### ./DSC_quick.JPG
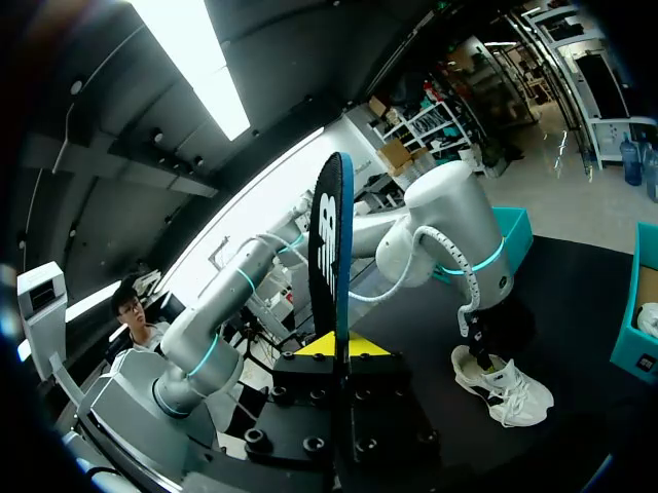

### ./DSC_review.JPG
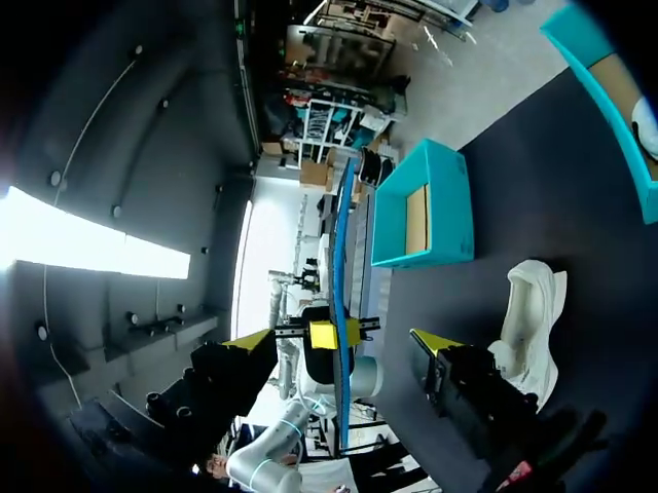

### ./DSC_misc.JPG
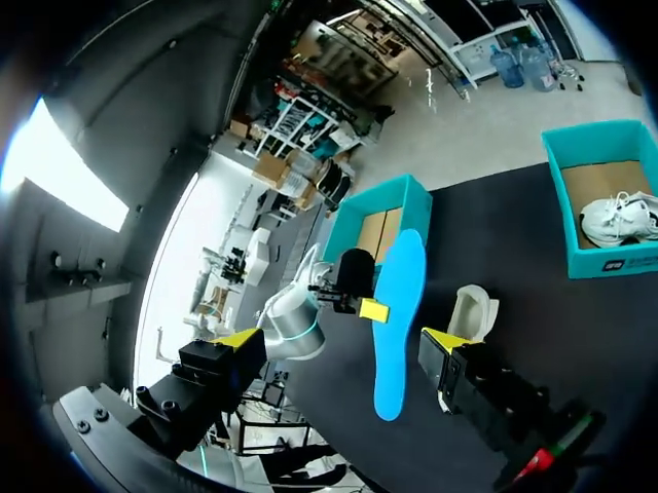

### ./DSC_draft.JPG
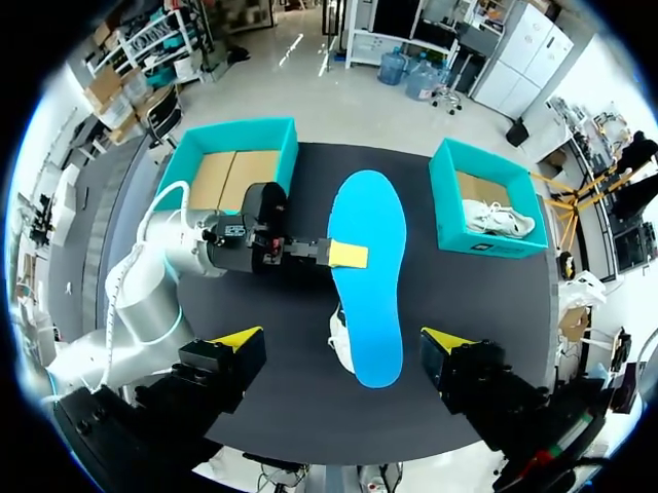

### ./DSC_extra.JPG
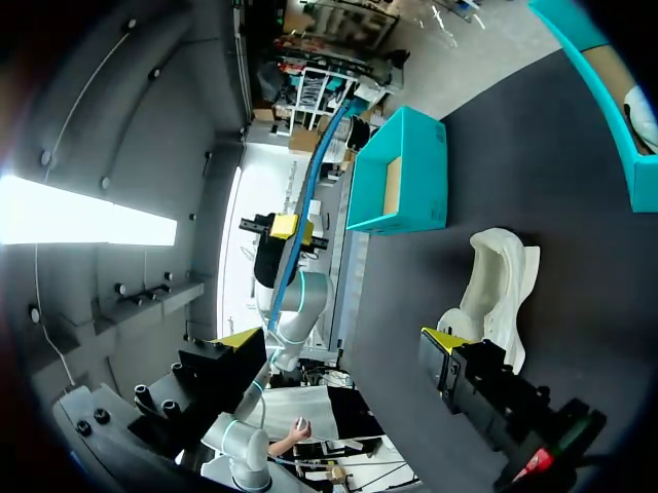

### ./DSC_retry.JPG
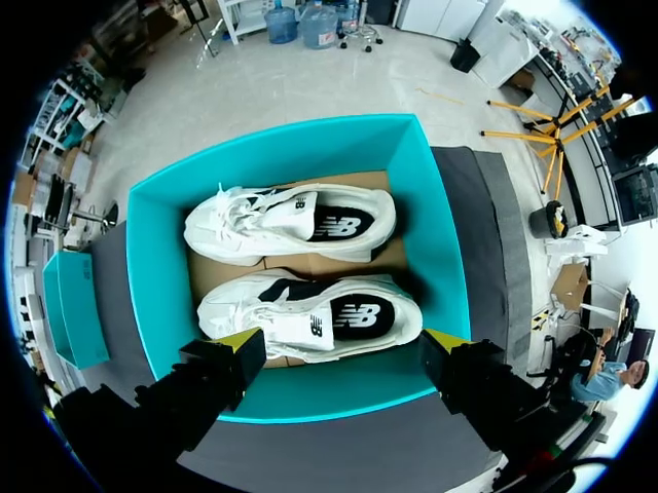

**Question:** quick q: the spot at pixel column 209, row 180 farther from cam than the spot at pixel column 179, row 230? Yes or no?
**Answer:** no

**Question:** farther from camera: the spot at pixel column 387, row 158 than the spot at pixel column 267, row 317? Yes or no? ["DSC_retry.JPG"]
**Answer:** yes

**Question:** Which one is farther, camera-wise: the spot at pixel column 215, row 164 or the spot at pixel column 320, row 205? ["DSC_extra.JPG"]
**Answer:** the spot at pixel column 215, row 164

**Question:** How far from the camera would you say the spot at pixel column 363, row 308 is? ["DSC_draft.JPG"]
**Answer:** 22 cm

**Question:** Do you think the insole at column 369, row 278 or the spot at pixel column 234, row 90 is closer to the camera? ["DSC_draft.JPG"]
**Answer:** the insole at column 369, row 278

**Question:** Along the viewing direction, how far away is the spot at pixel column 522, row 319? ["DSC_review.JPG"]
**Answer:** 26 cm

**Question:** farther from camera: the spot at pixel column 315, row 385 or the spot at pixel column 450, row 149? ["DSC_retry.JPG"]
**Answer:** the spot at pixel column 450, row 149

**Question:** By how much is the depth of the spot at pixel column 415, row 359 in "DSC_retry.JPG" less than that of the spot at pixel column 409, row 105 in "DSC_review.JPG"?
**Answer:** 225 cm

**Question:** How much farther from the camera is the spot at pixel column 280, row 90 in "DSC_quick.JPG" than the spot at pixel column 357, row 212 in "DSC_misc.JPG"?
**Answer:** 208 cm

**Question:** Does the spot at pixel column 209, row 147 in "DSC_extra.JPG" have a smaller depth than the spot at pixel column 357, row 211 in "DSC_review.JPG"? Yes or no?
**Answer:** no

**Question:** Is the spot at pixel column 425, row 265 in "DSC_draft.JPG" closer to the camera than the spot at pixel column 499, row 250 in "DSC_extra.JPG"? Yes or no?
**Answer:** no

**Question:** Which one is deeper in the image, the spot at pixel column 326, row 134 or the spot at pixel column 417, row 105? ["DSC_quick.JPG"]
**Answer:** the spot at pixel column 326, row 134

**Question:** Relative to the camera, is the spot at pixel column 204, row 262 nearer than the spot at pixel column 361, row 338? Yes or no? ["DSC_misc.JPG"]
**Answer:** no

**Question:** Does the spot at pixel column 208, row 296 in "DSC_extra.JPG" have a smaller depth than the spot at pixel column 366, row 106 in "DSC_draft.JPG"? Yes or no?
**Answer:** no

